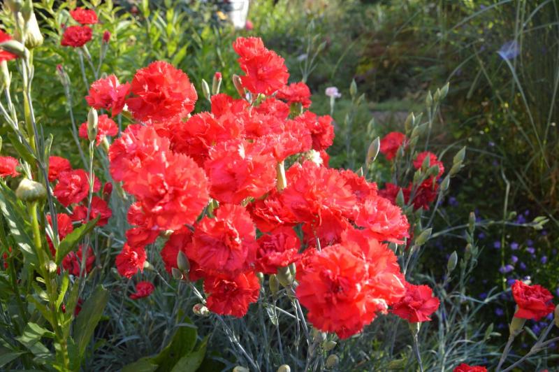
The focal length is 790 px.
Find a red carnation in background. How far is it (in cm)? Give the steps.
Pixel: (224, 242)
Endpoints: (205, 271), (246, 210)
Span in pixels = sqrt((246 - 205)**2 + (271 - 210)**2) = 73 px
Actual span ~ 4.5 cm
Depth = focal length * actual span / span in pixels = 790 * 4.5 / 73 = 48.7 cm
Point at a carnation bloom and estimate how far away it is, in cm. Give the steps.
Pixel: (350, 284)
Endpoints: (308, 317), (392, 252)
Span in pixels = sqrt((392 - 308)**2 + (317 - 252)**2) = 106 px
Actual span ~ 6.1 cm
Depth = focal length * actual span / span in pixels = 790 * 6.1 / 106 = 45.5 cm
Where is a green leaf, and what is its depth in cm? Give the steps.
Pixel: (89, 318)
Endpoints: (80, 359), (102, 286)
Span in pixels = sqrt((102 - 80)**2 + (359 - 286)**2) = 76 px
Actual span ~ 5.7 cm
Depth = focal length * actual span / span in pixels = 790 * 5.7 / 76 = 59.2 cm
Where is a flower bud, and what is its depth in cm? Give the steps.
Pixel: (92, 124)
Endpoints: (91, 141), (92, 108)
Span in pixels = sqrt((92 - 91)**2 + (141 - 108)**2) = 33 px
Actual span ~ 2.5 cm
Depth = focal length * actual span / span in pixels = 790 * 2.5 / 33 = 59.8 cm
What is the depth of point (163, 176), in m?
0.462
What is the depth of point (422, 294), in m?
0.574
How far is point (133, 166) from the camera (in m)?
0.476
